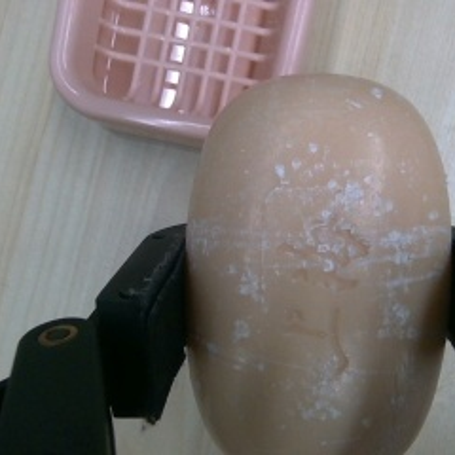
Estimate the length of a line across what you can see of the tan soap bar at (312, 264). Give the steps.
Physical span ≈ 5.2 cm
Endpoints: (188, 264), (450, 264)
Span in pixels = 450 − 188 = 262 px
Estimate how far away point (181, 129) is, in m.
0.140
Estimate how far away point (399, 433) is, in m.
0.080
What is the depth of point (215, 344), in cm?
7.9
